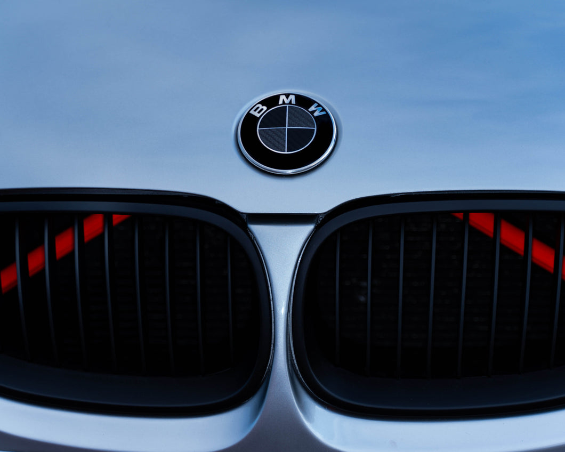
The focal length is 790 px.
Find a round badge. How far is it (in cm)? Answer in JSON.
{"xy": [287, 133], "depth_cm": 66.5}
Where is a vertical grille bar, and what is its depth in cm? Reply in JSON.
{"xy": [462, 293], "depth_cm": 65.8}
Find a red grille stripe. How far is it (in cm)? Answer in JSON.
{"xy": [513, 239], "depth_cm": 68.7}
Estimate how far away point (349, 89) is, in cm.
66.5
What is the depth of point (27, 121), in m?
0.666
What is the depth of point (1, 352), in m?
0.701
